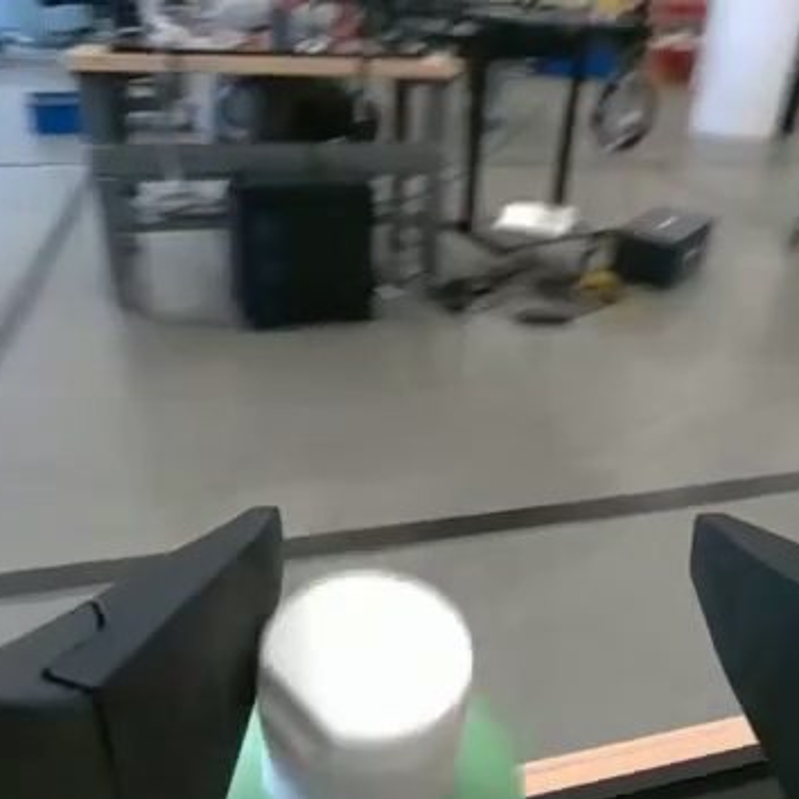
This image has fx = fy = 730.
What is the up/down distance the TCP must travel in the tool frame to align with the white cap @ <364, 662>?
Down 5 mm
